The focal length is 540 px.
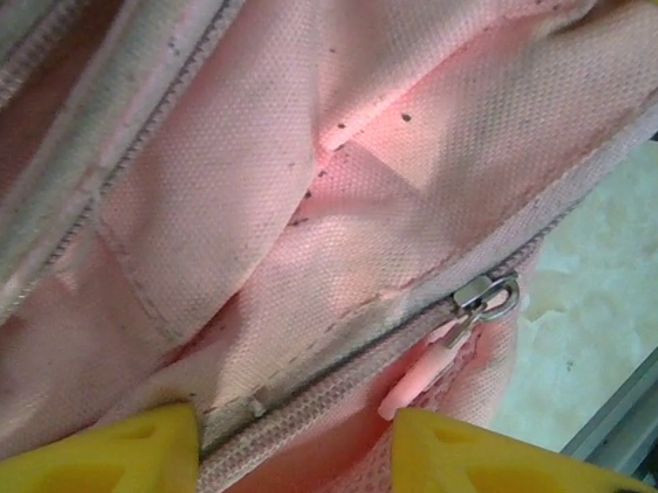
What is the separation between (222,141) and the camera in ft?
0.255

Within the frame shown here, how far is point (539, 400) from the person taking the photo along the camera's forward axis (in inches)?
11.85

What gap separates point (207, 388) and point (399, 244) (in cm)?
3.9

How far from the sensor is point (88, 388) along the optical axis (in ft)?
0.289

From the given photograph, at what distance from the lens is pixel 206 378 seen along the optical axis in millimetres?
87

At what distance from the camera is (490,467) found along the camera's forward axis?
0.074 metres

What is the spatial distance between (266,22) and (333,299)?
4.4 cm

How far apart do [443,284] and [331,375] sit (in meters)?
0.025

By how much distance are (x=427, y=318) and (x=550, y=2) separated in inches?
2.07

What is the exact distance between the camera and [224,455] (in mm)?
92

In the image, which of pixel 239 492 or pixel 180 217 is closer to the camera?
pixel 180 217

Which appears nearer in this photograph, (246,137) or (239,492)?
(246,137)

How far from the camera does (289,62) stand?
78 mm

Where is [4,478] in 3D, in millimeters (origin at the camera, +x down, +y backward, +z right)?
(29, -64, -40)

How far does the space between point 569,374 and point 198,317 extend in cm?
28.5

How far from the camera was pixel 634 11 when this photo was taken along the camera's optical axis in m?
0.075

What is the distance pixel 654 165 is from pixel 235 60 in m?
0.397

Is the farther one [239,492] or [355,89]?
[239,492]

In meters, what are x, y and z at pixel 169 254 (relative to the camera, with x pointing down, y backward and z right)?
(0.001, -0.082, -0.025)

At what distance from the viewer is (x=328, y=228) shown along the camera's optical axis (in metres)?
0.088

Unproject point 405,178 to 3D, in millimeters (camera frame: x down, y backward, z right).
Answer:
(-11, -87, 12)
